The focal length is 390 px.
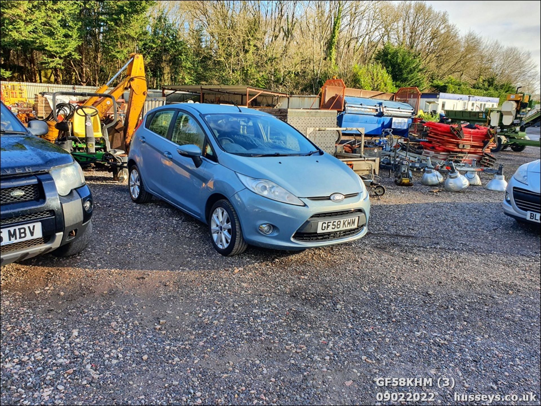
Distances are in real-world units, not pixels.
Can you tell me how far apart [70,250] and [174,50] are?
2507 centimetres

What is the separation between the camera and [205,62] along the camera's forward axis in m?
25.8

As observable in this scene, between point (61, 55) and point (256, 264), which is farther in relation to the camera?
point (61, 55)

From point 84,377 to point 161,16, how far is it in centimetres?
2787

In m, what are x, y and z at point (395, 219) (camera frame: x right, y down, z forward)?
(1.99, 0.26, 6.20)

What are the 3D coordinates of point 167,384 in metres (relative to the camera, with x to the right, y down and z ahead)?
(-0.63, 1.11, 2.37)

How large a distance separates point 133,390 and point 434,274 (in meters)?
3.16

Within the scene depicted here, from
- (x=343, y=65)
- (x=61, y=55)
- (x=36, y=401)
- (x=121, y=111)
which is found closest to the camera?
(x=36, y=401)

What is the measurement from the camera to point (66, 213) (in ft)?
10.8

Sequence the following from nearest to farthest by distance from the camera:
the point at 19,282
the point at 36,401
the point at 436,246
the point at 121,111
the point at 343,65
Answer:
the point at 36,401
the point at 19,282
the point at 436,246
the point at 121,111
the point at 343,65

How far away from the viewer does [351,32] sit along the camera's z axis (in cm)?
3016

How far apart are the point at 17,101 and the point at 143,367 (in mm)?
24042

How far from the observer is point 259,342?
9.30 feet

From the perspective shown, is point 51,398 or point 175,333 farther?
point 175,333

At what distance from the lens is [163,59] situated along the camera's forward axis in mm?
26438

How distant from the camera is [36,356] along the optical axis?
2549mm

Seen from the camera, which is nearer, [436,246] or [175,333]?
[175,333]

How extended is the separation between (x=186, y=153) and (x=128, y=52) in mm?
24140

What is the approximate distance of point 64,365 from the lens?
247 cm

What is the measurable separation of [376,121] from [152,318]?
13831mm

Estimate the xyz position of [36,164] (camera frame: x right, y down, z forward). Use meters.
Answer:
(-1.94, -0.31, 3.21)

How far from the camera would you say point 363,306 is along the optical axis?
3414mm

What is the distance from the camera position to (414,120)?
1655 centimetres
